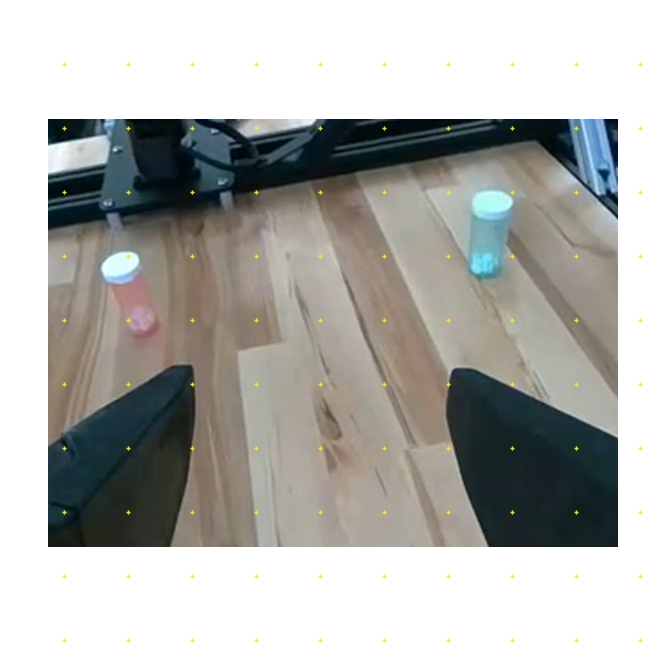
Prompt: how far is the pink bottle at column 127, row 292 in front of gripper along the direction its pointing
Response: 27.5 centimetres

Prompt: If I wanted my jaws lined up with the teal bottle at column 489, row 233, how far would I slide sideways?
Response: right: 13.3 centimetres

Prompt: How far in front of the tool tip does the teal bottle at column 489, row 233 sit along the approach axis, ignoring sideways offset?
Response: 29.3 centimetres

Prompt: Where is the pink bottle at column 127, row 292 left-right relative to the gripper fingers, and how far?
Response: left: 11.6 centimetres

